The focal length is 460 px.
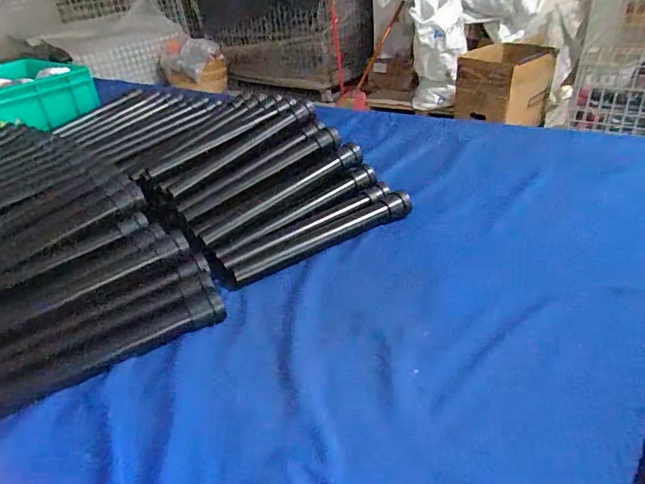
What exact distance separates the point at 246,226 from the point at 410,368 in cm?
27.4

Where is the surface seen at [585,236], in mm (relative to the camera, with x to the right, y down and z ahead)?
(301, -6, 523)

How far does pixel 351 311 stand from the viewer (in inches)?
18.29

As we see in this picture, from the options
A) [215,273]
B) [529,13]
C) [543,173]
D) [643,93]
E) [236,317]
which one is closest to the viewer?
[236,317]

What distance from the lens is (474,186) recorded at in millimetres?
664

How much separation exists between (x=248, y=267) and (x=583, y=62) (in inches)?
75.00

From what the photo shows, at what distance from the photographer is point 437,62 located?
2.43 m

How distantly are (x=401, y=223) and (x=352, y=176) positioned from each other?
9.6 centimetres

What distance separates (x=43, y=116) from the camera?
919 mm

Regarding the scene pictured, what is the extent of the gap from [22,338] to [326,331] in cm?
29.6

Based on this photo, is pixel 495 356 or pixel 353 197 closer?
pixel 495 356

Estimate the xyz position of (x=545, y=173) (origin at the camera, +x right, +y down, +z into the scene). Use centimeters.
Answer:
(32.5, -10.0, 66.5)

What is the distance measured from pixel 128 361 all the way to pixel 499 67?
1960 millimetres

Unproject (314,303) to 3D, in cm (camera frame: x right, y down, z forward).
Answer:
(-0.8, 6.4, 47.7)

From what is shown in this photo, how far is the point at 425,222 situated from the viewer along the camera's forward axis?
59.2 cm

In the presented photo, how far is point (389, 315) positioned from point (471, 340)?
0.08 meters

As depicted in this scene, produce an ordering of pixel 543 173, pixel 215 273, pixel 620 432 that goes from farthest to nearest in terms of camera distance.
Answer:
pixel 543 173
pixel 215 273
pixel 620 432

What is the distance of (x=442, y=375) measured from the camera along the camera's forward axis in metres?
0.39

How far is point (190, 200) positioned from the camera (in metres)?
0.60

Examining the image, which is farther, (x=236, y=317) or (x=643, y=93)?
(x=643, y=93)

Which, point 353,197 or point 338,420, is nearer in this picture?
point 338,420

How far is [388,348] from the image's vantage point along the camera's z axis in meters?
0.42

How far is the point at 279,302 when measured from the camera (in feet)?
1.59
